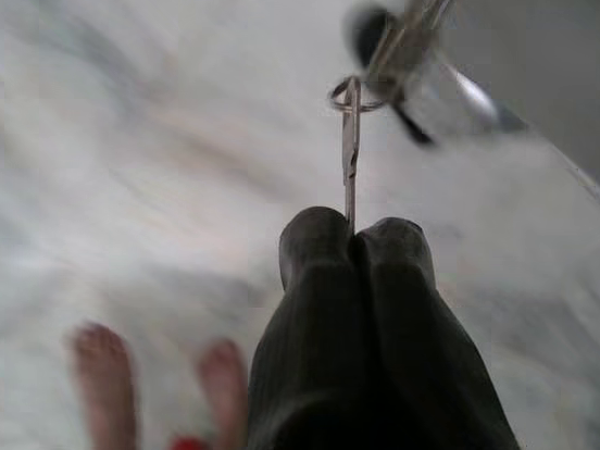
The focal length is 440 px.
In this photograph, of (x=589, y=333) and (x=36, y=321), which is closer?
(x=589, y=333)

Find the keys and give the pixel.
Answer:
(350, 145)

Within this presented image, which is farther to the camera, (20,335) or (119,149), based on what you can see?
(20,335)

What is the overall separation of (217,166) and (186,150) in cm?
4.9

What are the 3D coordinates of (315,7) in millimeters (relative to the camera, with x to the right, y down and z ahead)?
(20, -266, 534)

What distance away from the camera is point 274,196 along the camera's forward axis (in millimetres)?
633

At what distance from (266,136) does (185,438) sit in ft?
2.008

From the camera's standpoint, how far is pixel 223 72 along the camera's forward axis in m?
0.579

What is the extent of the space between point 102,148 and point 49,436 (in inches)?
24.62

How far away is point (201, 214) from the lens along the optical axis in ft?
2.165

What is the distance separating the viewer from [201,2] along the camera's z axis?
0.553 m

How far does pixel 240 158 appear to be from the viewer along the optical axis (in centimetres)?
61.8

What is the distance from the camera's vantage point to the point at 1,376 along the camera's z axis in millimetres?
871

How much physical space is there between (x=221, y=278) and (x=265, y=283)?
0.073m

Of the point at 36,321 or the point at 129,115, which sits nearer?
the point at 129,115

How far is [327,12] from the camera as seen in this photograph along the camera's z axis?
1.750ft

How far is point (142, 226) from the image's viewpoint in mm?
689

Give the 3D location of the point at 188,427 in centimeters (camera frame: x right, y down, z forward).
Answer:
(-21.2, 38.8, 85.5)
